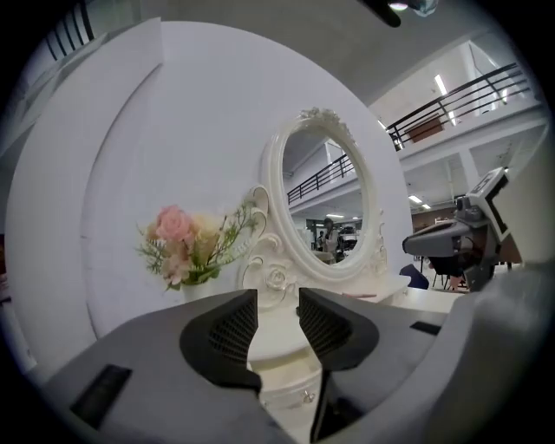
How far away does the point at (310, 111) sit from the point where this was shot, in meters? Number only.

0.427

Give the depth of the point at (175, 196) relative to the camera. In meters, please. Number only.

0.285

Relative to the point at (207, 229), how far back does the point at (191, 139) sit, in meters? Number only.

0.148

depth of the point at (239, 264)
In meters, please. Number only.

0.301

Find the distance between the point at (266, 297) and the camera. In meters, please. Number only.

0.309

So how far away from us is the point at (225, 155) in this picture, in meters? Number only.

0.341

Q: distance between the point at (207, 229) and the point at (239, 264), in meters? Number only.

0.168

